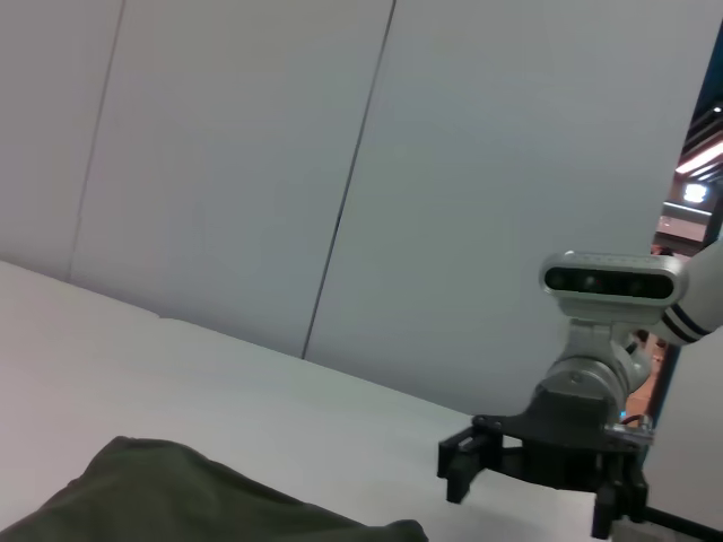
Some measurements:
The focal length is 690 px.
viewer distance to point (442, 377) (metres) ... 0.888
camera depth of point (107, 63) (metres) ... 0.970
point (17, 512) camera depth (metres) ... 0.395
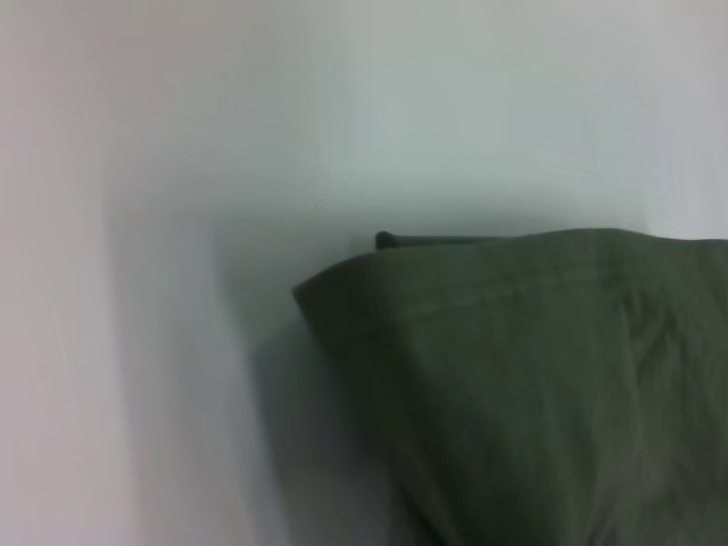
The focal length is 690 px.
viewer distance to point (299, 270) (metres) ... 0.205
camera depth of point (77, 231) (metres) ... 0.160
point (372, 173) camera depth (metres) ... 0.235
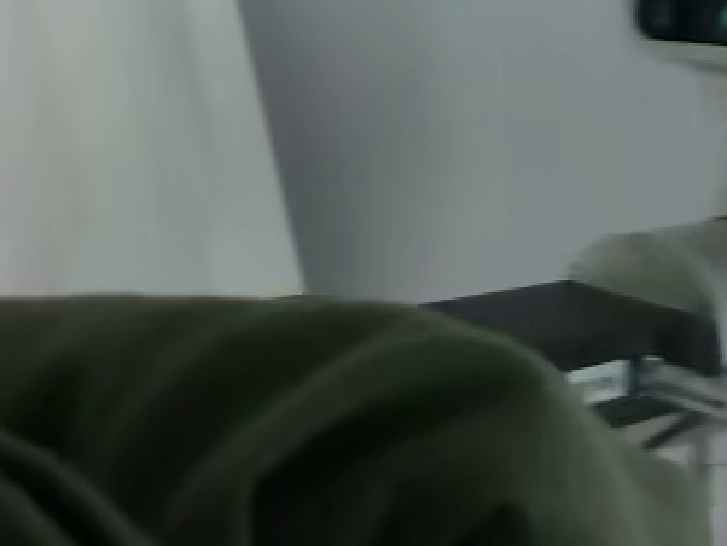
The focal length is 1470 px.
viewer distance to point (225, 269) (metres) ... 0.626
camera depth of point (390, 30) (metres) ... 0.715
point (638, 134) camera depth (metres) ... 0.703
